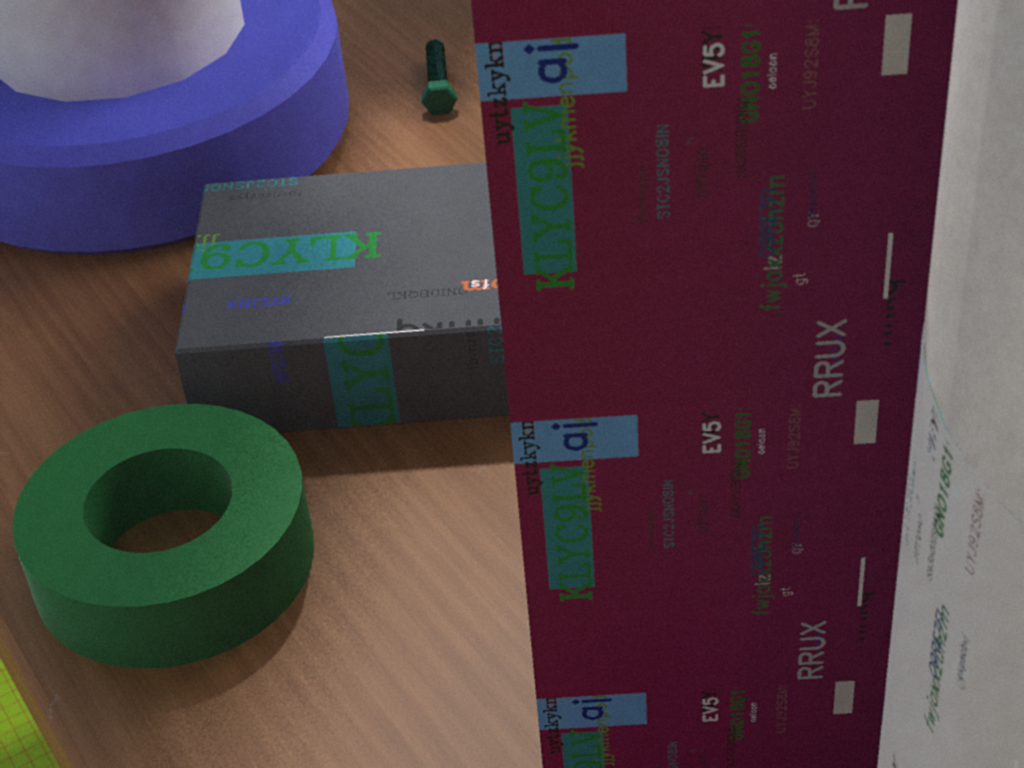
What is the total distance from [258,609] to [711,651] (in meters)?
0.121

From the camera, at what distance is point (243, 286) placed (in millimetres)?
419

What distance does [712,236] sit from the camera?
0.752 ft

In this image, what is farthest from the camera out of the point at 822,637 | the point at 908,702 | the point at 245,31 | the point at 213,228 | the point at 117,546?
the point at 245,31

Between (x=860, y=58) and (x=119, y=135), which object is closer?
(x=860, y=58)

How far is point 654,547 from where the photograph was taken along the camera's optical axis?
0.874 feet

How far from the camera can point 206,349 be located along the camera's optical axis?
0.402 m

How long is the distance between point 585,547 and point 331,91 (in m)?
0.263

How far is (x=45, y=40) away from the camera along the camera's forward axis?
18.28 inches

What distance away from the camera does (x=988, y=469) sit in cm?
17.0

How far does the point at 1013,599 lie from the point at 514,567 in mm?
214

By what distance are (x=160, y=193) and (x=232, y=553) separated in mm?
138

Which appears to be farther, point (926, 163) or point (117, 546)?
point (117, 546)

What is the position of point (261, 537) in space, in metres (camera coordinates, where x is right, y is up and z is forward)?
(-0.052, -0.032, 0.366)

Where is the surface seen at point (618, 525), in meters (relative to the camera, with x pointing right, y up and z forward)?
(0.016, -0.021, 0.263)

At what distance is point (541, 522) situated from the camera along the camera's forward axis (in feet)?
0.861

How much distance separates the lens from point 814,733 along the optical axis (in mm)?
296

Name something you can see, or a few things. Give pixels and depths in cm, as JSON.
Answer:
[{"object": "box", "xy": [346, 300], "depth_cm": 41.2}]
